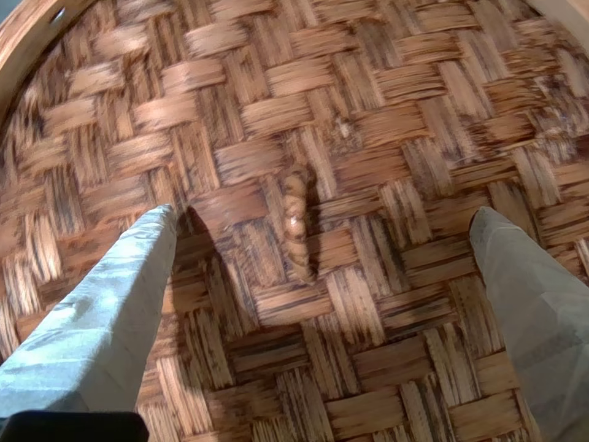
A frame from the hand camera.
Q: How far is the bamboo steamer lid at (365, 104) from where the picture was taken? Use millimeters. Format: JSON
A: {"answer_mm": 144}
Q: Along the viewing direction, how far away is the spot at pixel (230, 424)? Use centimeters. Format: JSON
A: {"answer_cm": 13.3}
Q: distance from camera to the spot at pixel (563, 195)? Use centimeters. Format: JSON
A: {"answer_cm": 14.1}
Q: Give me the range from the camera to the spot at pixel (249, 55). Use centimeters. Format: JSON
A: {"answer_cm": 14.8}
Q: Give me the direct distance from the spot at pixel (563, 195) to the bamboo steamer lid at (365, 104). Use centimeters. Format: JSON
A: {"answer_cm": 7.8}
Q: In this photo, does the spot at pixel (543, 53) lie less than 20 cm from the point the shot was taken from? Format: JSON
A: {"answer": true}
